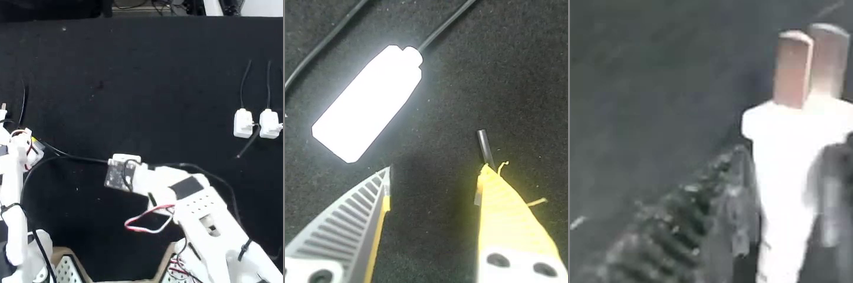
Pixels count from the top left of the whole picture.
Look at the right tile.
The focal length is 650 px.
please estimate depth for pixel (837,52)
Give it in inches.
4.7 inches
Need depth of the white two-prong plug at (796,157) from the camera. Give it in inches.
4.6 inches
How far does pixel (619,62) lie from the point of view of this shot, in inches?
4.7 inches
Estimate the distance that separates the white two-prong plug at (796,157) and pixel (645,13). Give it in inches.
1.5 inches
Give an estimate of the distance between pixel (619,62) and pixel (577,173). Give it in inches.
0.9 inches
